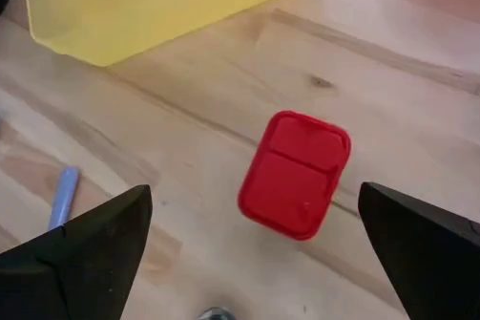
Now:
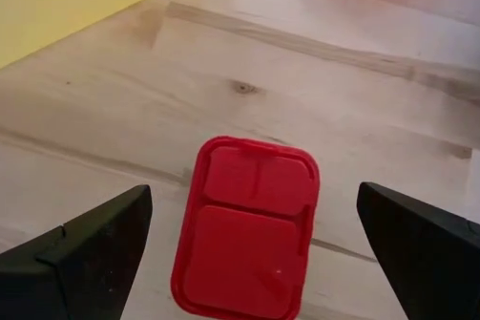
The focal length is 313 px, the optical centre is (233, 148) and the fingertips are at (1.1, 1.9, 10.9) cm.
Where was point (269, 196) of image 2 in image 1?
[311, 154]
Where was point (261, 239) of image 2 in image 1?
[301, 180]
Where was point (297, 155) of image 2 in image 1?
[337, 131]
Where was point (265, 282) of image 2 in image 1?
[297, 209]
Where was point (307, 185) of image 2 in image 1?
[340, 152]
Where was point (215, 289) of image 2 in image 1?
[264, 205]
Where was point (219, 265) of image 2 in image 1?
[270, 190]
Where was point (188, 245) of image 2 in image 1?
[253, 173]
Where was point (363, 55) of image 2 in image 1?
[433, 68]
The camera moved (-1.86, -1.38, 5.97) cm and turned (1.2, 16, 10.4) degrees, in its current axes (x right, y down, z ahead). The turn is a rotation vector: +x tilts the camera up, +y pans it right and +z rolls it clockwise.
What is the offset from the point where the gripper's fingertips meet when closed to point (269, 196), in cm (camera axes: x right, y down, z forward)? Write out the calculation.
Match in image 1: (311, 154)
Lens distortion: small
Without the rotation = (311, 154) rotated by (-1.2, -16, -10.4) degrees = (223, 154)
Shift in x = 223 - 269 = -46 px
Pixels from centre = 223 - 233 = -10 px
Depth = (focal length * move right - pixels from centre * move ahead) / shift = (313 * (-1.86) - (-10) * 5.97) / (-46) = (-582.18 - (-59.7)) / (-46) = -522.48 / (-46) = 11.4 cm
Right of the camera = (x - centre x) * depth / focal length = (269 - 233) * 11.4 / 313 = 1.3 cm
Down from the camera = (y - centre y) * depth / focal length = (196 - 148) * 11.4 / 313 = 1.7 cm
Offset = (right, down, depth) - fingertips = (1.3, 1.7, 11.4) - (1.1, 1.9, 10.9) = (0.2, -0.2, 0.5) cm
Between the fingers? yes
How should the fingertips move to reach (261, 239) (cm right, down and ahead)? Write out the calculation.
Match in image 1: (301, 180)
Lens distortion: small
Without the rotation = (301, 180) rotated by (-1.2, -16, -10.4) degrees = (218, 181)
Shift in y = 181 - 239 = -58 px
Pixels from centre = 181 - 148 = 33 px
Depth = (focal length * move down - pixels from centre * move ahead) / shift = (313 * (-1.38) - 33 * 5.97) / (-58) = (-431.94 - 197.01) / (-58) = -628.95 / (-58) = 10.8 cm
Right of the camera = (x - centre x) * depth / focal length = (261 - 233) * 10.8 / 313 = 1.0 cm
Down from the camera = (y - centre y) * depth / focal length = (239 - 148) * 10.8 / 313 = 3.1 cm
Offset = (right, down, depth) - fingertips = (1.0, 3.1, 10.8) - (1.1, 1.9, 10.9) = (-0.1, 1.2, -0.1) cm
Between the fingers? maybe
